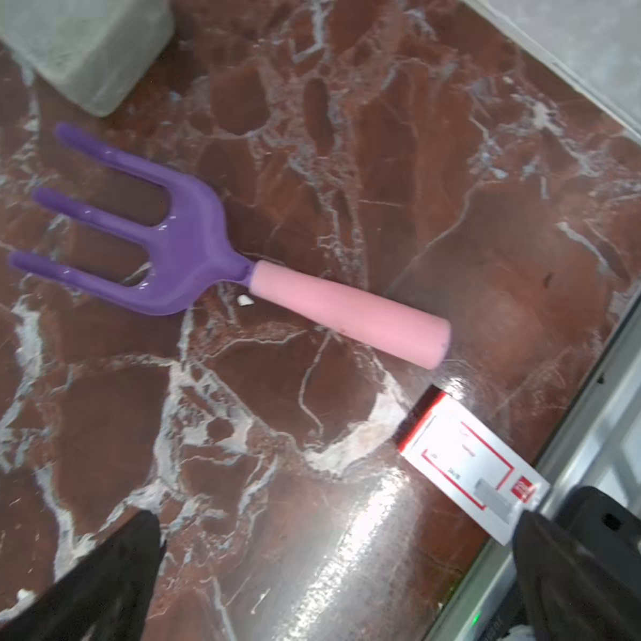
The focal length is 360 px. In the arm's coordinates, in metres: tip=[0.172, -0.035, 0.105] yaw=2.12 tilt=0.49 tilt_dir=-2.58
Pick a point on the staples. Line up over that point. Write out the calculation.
Staples: pixel (473, 463)
Spot straight below the gripper: (330, 425)
Gap right in the image ≈ 0.074 m
Gap up in the image ≈ -0.016 m
Image right, in the arm's axes = (cos(yaw), sin(yaw)) = (cos(2.12), sin(2.12)) = (-0.522, 0.853)
Image up, in the arm's axes = (-sin(yaw), cos(yaw)) = (-0.853, -0.522)
Move = gap right × image right + gap up × image up = 0.074 × (-0.522, 0.853) + (-0.016) × (-0.853, -0.522) = (-0.025, 0.071) m
Goal = tip + move = (0.172, -0.035) + (-0.025, 0.071) = (0.147, 0.036) m
Length of the move = √((-0.025)² + 0.071²) = 0.075 m
Lined up before the move (within 0.02 m)? 0.075 ≥ 0.02, so no
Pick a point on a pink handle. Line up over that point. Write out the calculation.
Pink handle: pixel (351, 314)
Spot straight below the gripper: (330, 425)
Gap right in the image ≈ 0.011 m
Gap up in the image ≈ 0.056 m
Image right, in the arm's axes = (cos(yaw), sin(yaw)) = (cos(2.12), sin(2.12)) = (-0.522, 0.853)
Image up, in the arm's axes = (-sin(yaw), cos(yaw)) = (-0.853, -0.522)
Move = gap right × image right + gap up × image up = 0.011 × (-0.522, 0.853) + 0.056 × (-0.853, -0.522) = (-0.054, -0.020) m
Goal = tip + move = (0.172, -0.035) + (-0.054, -0.020) = (0.118, -0.055) m
Length of the move = √((-0.054)² + (-0.020)²) = 0.058 m
Lined up before the move (within 0.02 m)? 0.058 ≥ 0.02, so no
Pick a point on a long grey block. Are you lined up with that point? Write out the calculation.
Long grey block: pixel (84, 44)
Spot straight below the gripper: (330, 425)
Gap right in the image ≈ -0.109 m
Gap up in the image ≈ 0.168 m
Image right, in the arm's axes = (cos(yaw), sin(yaw)) = (cos(2.12), sin(2.12)) = (-0.522, 0.853)
Image up, in the arm's axes = (-sin(yaw), cos(yaw)) = (-0.853, -0.522)
Move = gap right × image right + gap up × image up = -0.109 × (-0.522, 0.853) + 0.168 × (-0.853, -0.522) = (-0.086, -0.181) m
Goal = tip + move = (0.172, -0.035) + (-0.086, -0.181) = (0.086, -0.216) m
Length of the move = √((-0.086)² + (-0.181)²) = 0.200 m
Lined up (within 0.02 m)? 0.200 ≥ 0.02, so no
